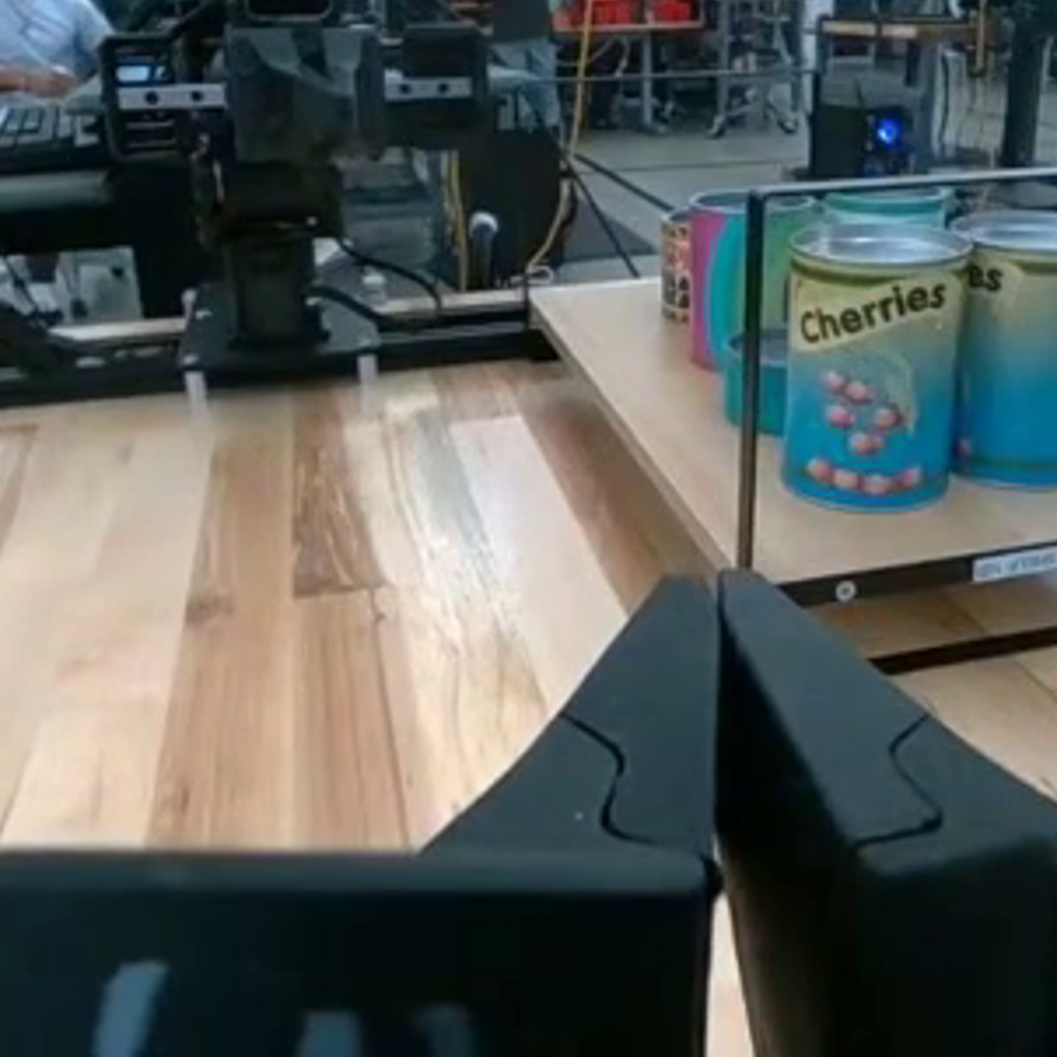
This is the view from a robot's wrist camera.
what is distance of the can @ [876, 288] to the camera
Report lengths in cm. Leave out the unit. 40.9
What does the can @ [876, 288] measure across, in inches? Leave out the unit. 2.5
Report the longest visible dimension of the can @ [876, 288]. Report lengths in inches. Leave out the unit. 4.3
